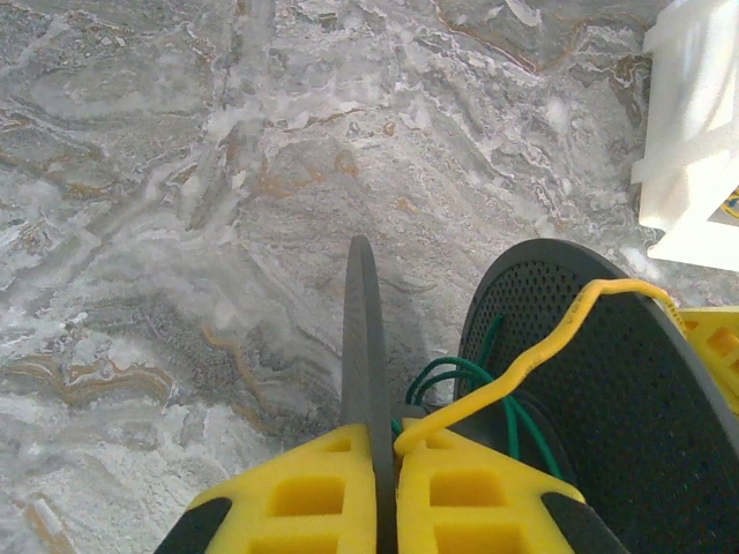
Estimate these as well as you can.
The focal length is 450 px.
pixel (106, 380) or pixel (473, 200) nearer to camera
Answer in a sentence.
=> In the depth comparison of pixel (106, 380) and pixel (473, 200), the closer one is pixel (106, 380).
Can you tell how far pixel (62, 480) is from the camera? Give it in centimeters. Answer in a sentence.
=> The estimated depth of pixel (62, 480) from the camera is 22.9 centimeters.
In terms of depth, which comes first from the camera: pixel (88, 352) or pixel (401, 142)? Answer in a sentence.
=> Comparing how far pixel (88, 352) and pixel (401, 142) are from the camera, the nearer is pixel (88, 352).
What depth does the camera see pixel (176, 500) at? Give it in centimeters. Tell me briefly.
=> The depth at pixel (176, 500) is 23.8 centimeters.
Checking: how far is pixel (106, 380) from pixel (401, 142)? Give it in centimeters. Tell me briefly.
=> As the crow flies, pixel (106, 380) to pixel (401, 142) is 20.9 centimeters.
